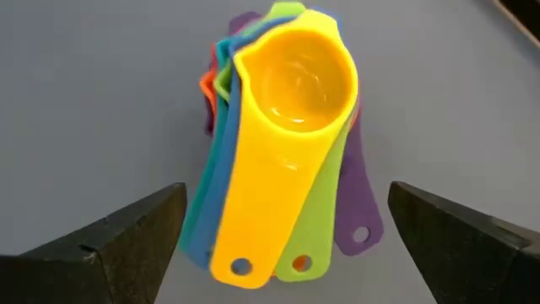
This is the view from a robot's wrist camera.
How do I reposition the tool tip sideways and up or down so it's aimed at the measuring cups near 283,127 in centimetres? Positive means right and down.
=> (-0.3, -2.3)
After going 1 cm forward, am I still short of the measuring cups near 283,127?
=> Yes.
